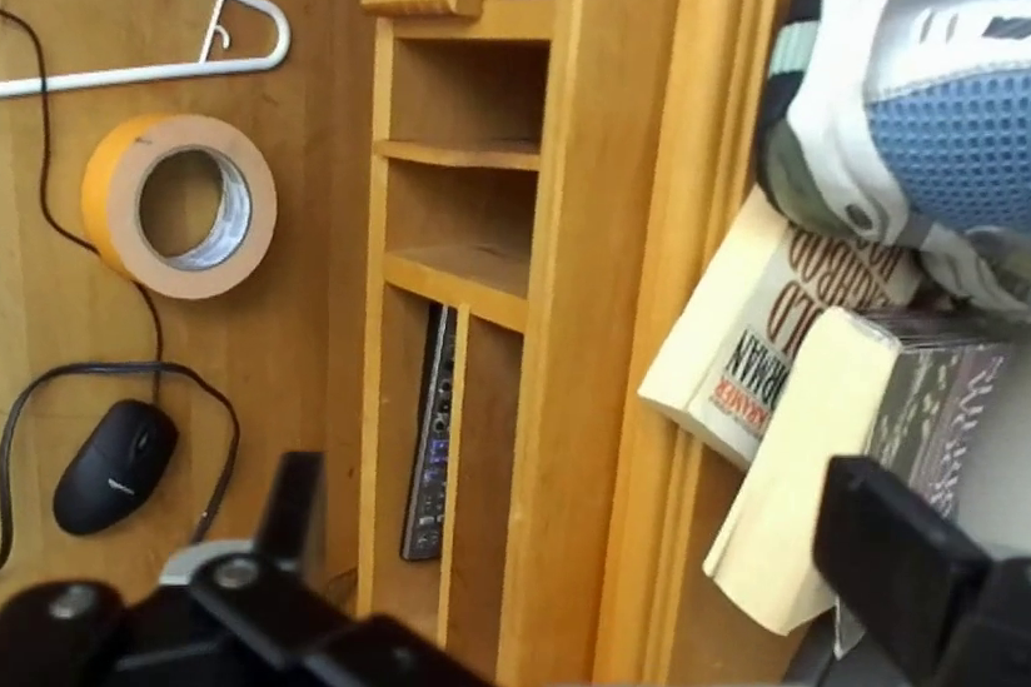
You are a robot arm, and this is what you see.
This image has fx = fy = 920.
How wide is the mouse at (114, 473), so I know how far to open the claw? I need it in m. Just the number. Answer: 0.058
